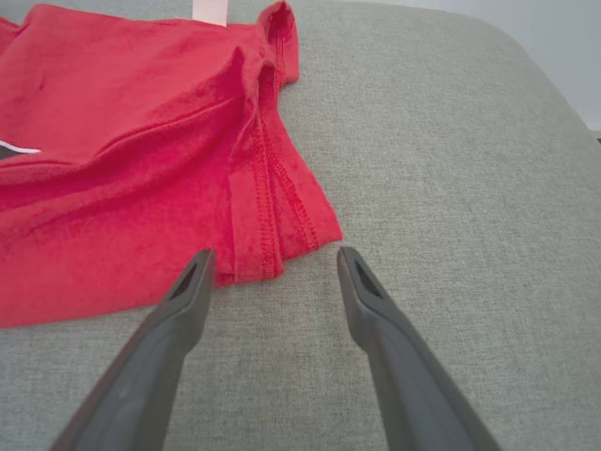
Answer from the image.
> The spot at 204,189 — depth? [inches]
5.9
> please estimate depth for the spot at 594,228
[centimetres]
19.4
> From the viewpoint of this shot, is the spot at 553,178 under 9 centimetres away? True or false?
false
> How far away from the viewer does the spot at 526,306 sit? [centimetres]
15.8
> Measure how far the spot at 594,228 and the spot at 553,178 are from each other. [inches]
1.6
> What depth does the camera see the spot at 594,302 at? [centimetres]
16.7
